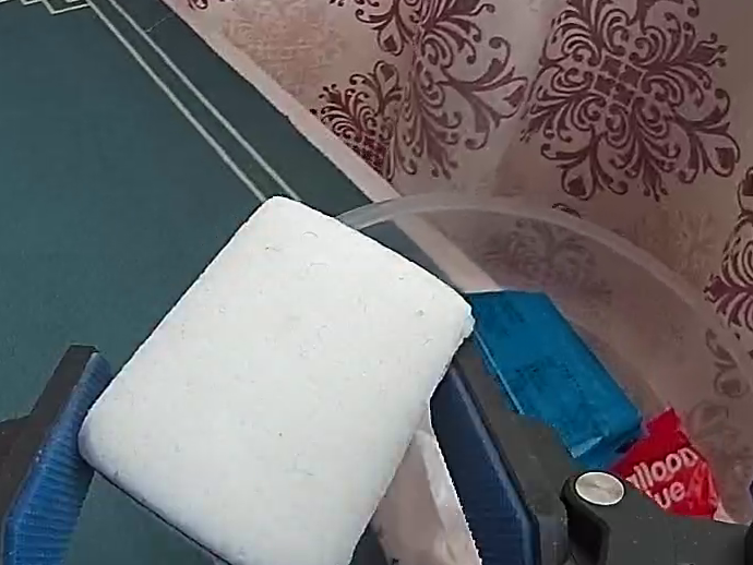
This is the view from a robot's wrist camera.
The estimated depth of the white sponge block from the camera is 96 millimetres.
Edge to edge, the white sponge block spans 43 millimetres.
